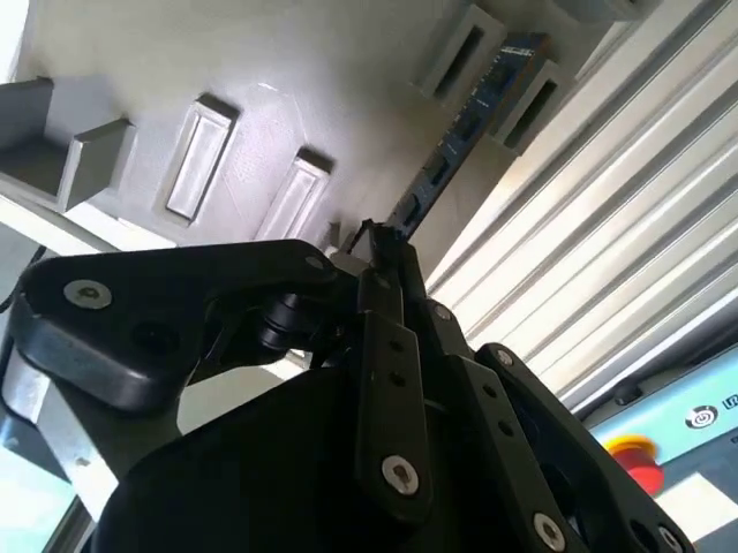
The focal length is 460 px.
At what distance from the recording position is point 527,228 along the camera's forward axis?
23.8 cm

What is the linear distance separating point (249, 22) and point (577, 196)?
173 mm

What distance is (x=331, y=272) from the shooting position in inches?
4.58

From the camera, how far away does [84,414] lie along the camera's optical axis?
0.209 ft

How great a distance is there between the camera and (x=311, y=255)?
0.12 m

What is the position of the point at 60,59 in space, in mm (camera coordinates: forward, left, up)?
(189, 128, 90)

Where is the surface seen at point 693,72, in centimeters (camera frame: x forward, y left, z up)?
(20.3, -14.6, 9.2)

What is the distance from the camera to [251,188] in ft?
0.70

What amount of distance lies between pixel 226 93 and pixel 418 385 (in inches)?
6.42

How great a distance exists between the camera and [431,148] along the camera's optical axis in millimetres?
208

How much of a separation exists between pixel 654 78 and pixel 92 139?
0.24 m

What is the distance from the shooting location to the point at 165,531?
51mm

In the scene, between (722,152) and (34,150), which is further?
(722,152)

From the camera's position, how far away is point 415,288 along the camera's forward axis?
0.435 ft

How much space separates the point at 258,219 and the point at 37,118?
10.1 cm

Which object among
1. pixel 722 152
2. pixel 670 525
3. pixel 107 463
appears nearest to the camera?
pixel 107 463

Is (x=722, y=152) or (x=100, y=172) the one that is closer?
(x=100, y=172)
